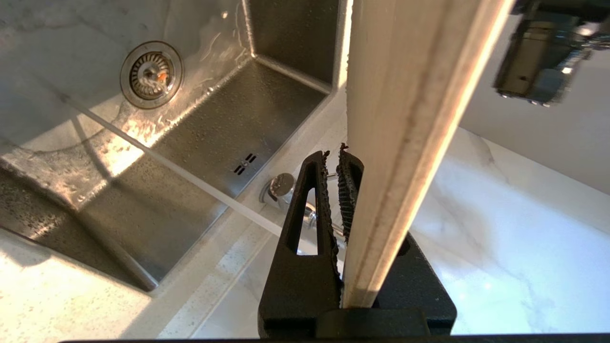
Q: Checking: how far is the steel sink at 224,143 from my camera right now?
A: 22.9 in from the camera.
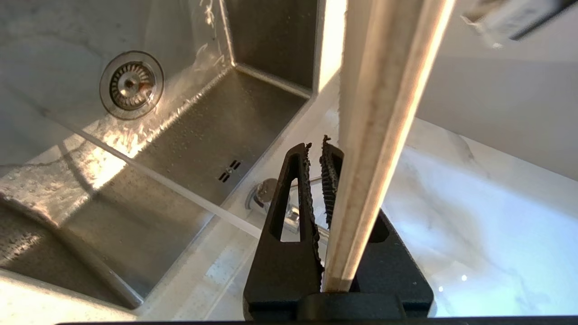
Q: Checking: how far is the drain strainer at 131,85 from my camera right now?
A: 18.7 in from the camera.
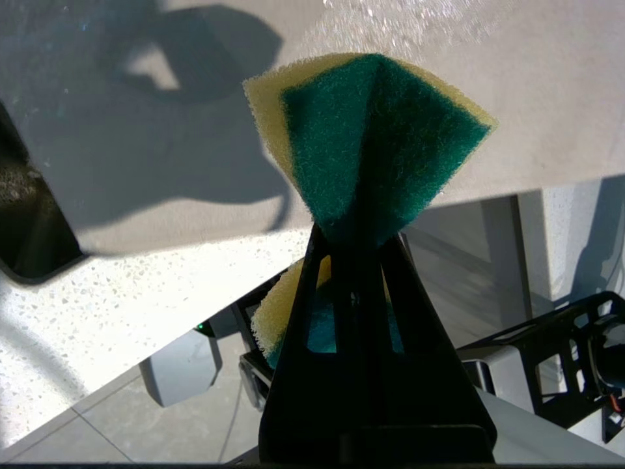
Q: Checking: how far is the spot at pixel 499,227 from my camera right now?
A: 25.5 in from the camera.
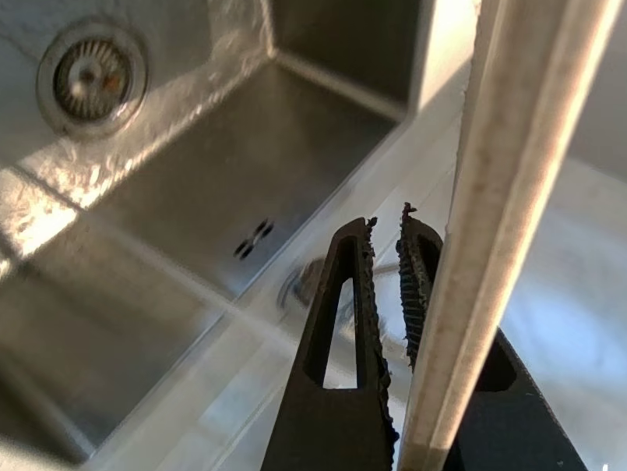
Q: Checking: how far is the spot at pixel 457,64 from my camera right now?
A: 25.2 in from the camera.
